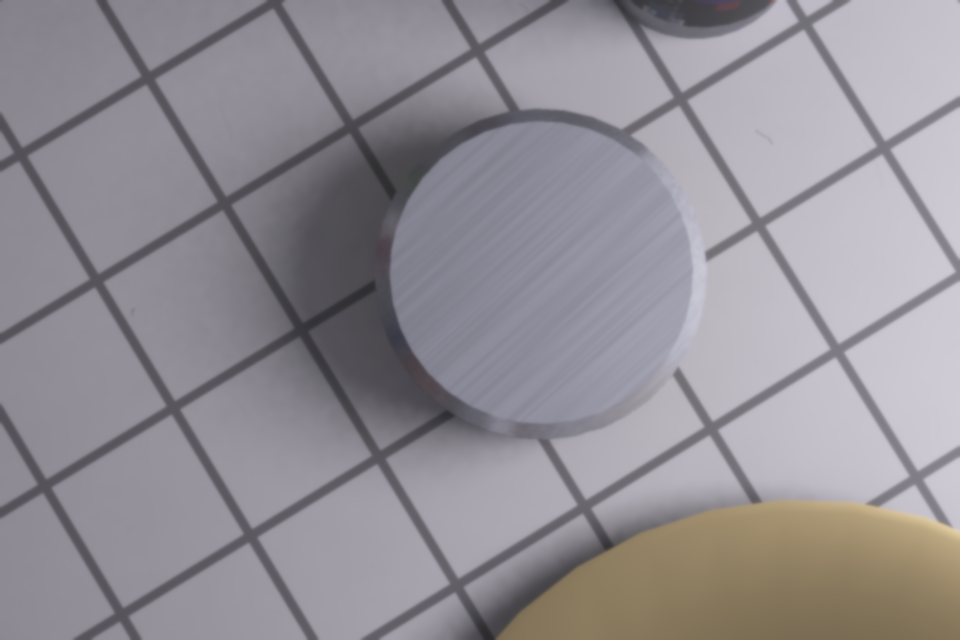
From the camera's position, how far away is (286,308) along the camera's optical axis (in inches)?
18.90

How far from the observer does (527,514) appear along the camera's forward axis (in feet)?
1.567

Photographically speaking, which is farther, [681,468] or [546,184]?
[681,468]

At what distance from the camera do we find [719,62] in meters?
0.485

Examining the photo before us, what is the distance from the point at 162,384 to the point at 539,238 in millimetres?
113

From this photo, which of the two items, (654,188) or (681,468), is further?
(681,468)

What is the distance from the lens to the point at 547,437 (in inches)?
17.61

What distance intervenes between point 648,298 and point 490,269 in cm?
4.1

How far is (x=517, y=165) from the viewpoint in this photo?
0.448 meters

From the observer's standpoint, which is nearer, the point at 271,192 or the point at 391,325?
the point at 391,325

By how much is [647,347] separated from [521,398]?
0.113ft

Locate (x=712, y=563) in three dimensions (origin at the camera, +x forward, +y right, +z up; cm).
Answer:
(46.4, 6.1, -6.4)

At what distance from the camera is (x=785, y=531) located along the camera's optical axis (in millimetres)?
464

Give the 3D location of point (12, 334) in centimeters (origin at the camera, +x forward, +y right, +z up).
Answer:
(47.9, -12.7, -0.4)

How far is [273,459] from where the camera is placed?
478 mm

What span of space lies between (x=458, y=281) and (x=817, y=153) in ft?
0.365

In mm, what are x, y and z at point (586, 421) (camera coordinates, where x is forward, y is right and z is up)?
(445, 27, -26)

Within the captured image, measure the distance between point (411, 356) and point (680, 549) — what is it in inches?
3.49

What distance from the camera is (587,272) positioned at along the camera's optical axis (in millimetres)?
446

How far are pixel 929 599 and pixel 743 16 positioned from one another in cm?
16.2

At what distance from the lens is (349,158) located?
48.3 centimetres
